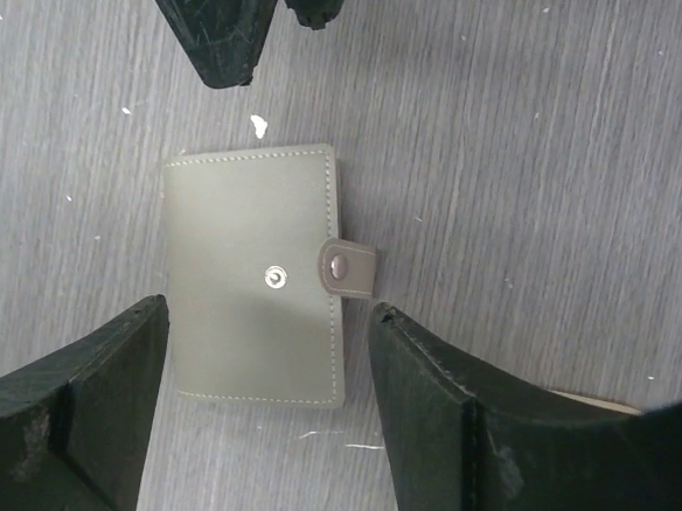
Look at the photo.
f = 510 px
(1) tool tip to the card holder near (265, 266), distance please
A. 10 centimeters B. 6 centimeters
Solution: B
